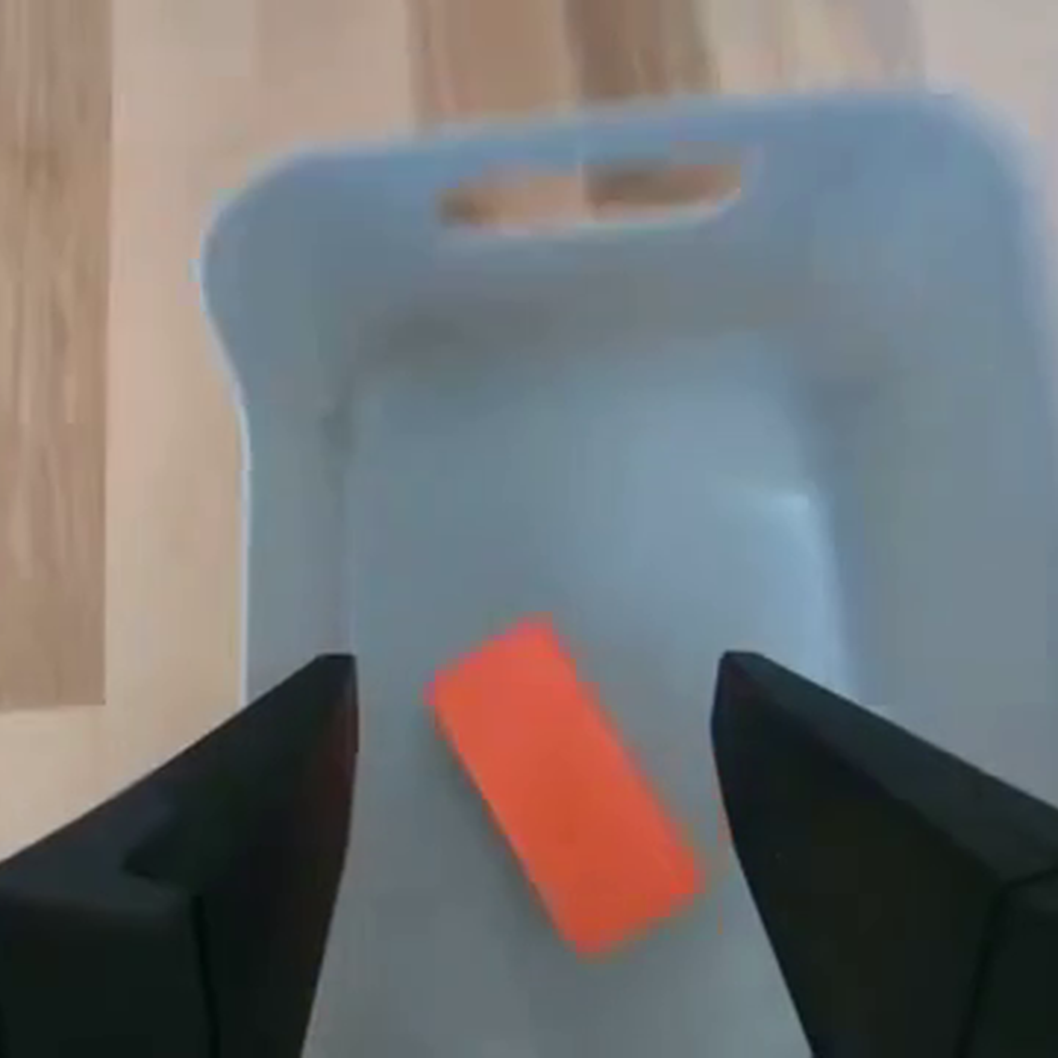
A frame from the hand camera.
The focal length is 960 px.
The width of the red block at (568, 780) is 3 cm.
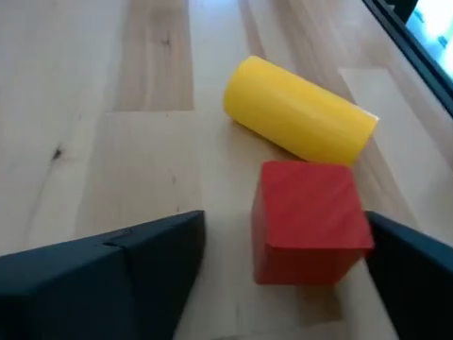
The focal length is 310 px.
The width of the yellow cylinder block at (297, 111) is 3 cm.
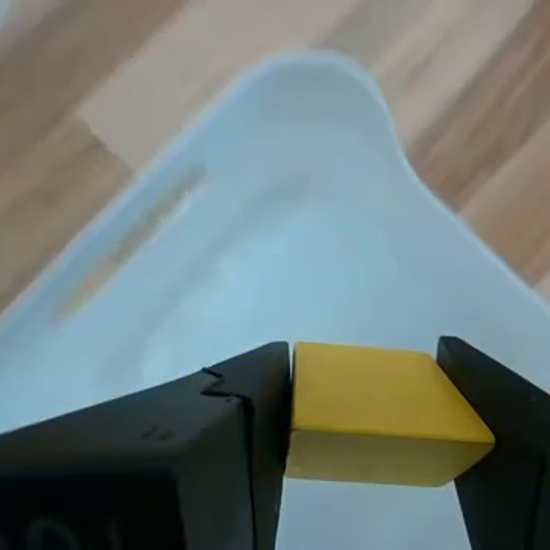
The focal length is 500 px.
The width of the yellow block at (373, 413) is 3 cm.
